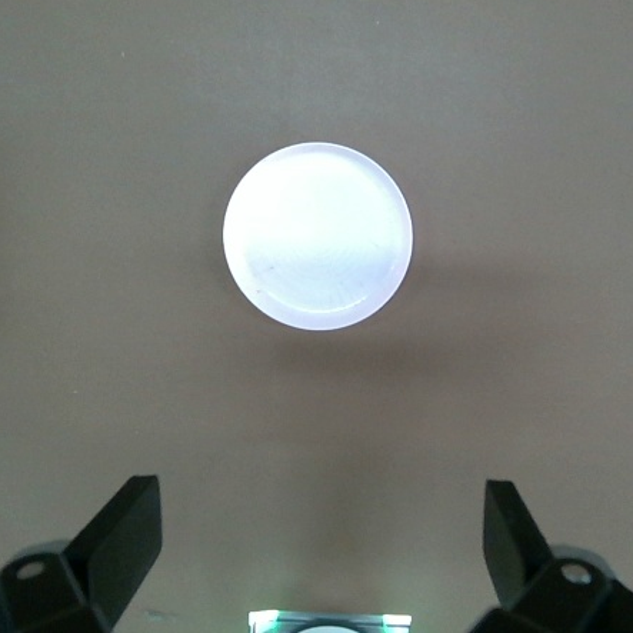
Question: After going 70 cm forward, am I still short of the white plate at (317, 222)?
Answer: nope

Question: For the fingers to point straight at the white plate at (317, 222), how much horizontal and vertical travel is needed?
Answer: 3.1 cm to the left and 8.4 cm up

